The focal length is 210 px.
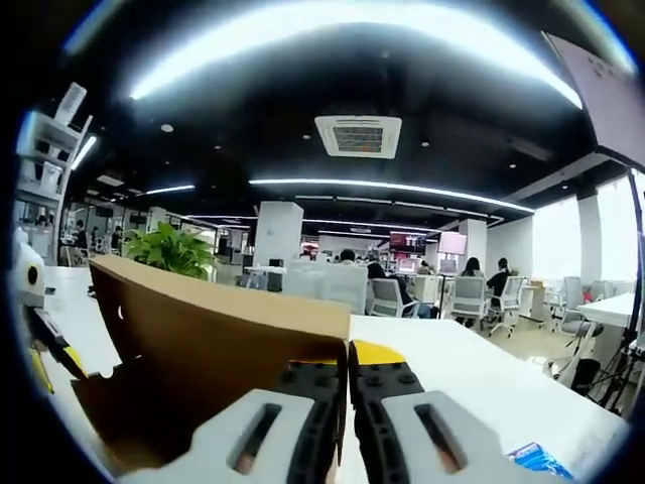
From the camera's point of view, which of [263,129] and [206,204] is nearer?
[263,129]

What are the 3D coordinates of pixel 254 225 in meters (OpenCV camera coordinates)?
(-2.087, -0.511, 4.845)

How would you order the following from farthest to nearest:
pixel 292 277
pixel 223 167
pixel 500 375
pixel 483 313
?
pixel 223 167
pixel 483 313
pixel 292 277
pixel 500 375

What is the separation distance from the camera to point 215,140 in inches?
97.19

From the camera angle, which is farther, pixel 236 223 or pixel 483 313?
pixel 236 223

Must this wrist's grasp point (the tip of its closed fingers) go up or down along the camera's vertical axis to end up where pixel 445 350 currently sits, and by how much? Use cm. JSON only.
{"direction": "down", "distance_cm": 27.6}

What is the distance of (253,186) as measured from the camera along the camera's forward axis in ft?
13.71

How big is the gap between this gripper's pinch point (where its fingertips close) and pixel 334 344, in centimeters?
3.9

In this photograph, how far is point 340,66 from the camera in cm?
140.1

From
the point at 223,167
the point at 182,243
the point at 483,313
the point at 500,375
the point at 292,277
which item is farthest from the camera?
the point at 223,167

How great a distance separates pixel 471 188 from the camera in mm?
3553

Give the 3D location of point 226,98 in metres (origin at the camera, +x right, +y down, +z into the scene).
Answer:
(-1.279, -1.661, 1.681)

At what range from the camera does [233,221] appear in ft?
15.67

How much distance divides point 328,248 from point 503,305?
11.646ft

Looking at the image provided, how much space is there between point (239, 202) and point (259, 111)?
10.809 ft

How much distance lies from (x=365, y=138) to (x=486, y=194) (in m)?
3.18

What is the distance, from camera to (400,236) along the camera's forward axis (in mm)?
3435

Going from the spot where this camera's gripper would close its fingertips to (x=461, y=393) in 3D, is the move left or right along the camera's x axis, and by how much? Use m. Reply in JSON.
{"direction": "right", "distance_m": 0.243}

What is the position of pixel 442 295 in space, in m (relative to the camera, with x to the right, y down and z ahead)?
(1.768, 0.855, 3.284)

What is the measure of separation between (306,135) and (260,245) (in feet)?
9.70

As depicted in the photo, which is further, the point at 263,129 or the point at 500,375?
the point at 263,129

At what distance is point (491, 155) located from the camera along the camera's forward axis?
2382 millimetres

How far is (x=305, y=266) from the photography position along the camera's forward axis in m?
1.19

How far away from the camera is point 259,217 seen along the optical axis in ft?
15.51

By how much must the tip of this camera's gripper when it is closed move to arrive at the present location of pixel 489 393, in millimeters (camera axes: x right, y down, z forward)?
(306, 259, 154)

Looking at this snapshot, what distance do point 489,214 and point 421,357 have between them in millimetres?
5590

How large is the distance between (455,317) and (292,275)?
258.2cm
